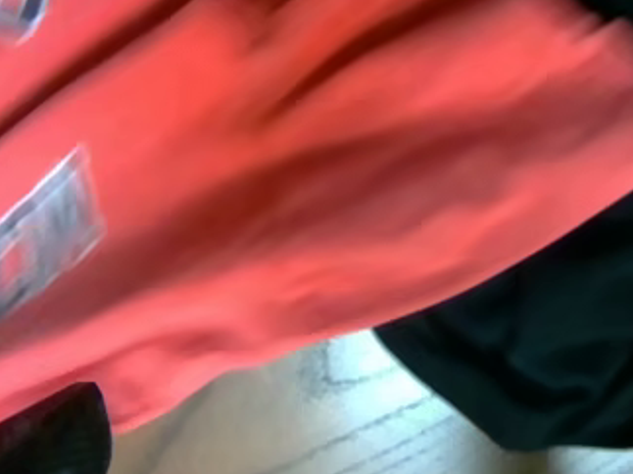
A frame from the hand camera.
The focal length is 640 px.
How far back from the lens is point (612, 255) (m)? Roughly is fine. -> About 0.25 m.
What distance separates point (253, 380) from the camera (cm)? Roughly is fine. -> About 33 cm.
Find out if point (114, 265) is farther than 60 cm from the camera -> No.
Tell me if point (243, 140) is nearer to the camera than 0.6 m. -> Yes.
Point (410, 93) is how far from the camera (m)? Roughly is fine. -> About 0.26 m.
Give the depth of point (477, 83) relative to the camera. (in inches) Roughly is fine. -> About 10 in.
